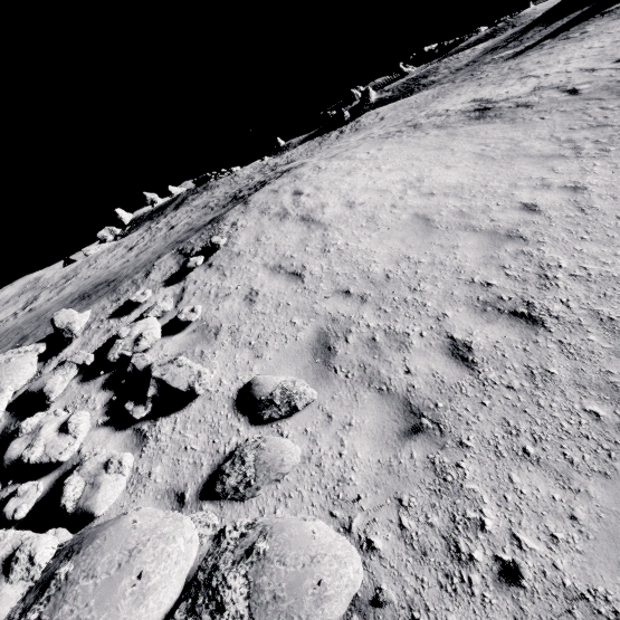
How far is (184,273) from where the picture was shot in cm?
932

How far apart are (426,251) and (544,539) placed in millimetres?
4863

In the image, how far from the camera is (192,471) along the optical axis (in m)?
4.71

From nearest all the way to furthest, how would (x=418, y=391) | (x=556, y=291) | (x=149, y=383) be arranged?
(x=418, y=391) → (x=556, y=291) → (x=149, y=383)

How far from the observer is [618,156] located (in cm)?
780

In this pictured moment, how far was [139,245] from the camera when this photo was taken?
77.4ft

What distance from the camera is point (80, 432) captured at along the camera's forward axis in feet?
18.1

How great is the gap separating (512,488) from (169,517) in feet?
12.0

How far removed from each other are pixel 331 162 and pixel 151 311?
1041 cm

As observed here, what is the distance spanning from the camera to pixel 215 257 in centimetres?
950

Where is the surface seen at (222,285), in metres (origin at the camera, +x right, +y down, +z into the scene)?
(-2.02, -0.58, 8.23)

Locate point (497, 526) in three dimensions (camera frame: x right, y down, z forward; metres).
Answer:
(1.73, 2.00, 3.39)

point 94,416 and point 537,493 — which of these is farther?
point 94,416

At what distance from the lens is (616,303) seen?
476 centimetres

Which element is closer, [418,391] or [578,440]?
[578,440]

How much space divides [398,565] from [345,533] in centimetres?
56

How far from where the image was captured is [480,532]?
3393 mm

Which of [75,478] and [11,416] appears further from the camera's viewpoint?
[11,416]

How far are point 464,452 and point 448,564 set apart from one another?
108cm

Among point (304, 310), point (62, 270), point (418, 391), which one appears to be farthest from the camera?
point (62, 270)

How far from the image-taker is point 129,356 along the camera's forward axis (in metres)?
7.11

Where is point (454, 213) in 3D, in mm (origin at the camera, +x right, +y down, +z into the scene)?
(3135, -2110, 7783)

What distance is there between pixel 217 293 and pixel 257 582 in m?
5.72
